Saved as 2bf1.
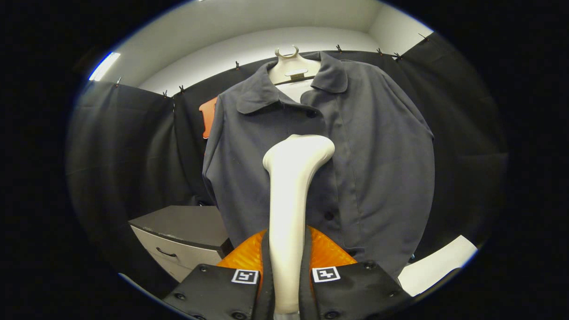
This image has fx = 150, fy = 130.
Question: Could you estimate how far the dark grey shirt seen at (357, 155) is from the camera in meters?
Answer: 0.230

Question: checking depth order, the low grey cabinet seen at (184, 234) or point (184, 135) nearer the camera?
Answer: low grey cabinet seen at (184, 234)

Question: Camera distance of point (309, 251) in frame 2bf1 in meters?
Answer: 0.088

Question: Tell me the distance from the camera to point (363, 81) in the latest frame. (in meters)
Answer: 0.231

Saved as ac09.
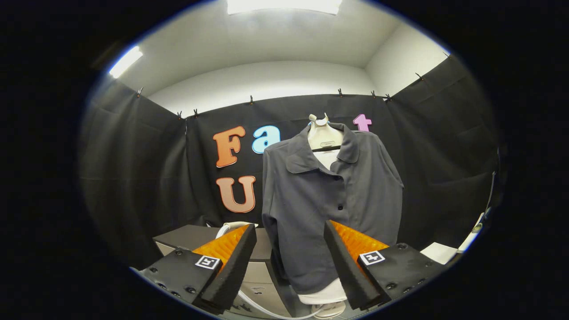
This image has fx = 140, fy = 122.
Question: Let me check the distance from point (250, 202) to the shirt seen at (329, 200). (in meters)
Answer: 0.753

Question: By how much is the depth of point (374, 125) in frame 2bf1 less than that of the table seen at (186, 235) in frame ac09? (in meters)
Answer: 0.212

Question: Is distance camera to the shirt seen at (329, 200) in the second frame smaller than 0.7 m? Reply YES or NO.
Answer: YES.

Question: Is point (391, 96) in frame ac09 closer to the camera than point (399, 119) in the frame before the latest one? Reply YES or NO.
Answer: NO.

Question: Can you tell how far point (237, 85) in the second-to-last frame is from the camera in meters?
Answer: 0.307

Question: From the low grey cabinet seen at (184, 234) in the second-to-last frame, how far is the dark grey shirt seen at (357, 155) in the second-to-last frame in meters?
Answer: 0.464

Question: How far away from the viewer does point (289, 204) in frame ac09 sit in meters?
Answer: 0.371

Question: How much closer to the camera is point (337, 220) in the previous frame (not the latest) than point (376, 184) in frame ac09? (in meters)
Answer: 0.153

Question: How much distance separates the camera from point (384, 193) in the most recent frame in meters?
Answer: 0.362

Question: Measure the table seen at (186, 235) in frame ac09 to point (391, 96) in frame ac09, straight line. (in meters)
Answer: 2.165

